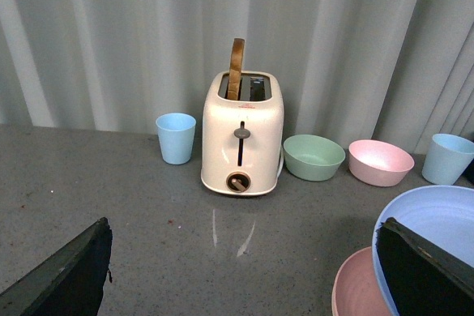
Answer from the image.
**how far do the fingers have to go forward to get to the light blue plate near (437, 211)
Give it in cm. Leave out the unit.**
20.4

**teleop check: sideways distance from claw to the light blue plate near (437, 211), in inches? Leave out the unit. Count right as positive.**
9.4

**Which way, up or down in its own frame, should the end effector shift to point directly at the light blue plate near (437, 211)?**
down

